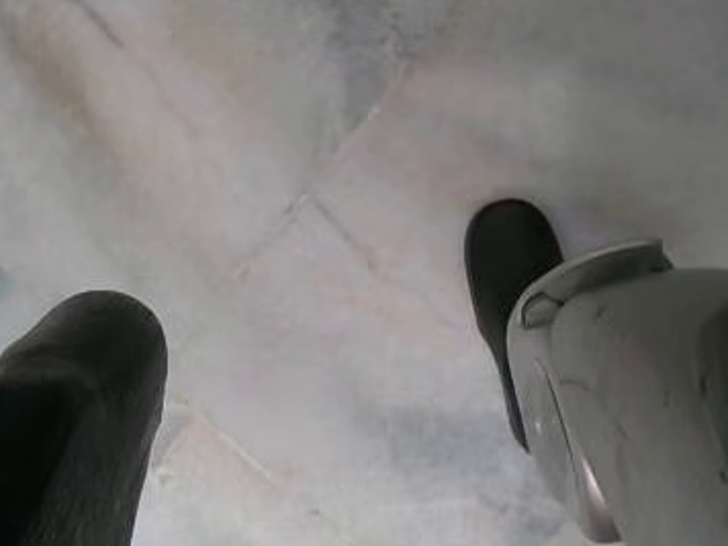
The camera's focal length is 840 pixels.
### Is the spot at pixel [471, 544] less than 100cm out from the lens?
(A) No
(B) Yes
(B)

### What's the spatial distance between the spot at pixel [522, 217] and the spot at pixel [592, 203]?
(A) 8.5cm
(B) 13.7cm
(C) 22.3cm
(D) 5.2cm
(D)

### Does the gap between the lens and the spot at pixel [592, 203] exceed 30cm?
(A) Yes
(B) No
(A)

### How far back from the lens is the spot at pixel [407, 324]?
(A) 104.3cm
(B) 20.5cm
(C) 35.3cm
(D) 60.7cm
(D)

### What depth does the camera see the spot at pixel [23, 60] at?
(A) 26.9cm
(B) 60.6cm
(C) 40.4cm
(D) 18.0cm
(B)

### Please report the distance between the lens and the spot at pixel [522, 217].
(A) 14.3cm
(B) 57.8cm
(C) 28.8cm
(B)

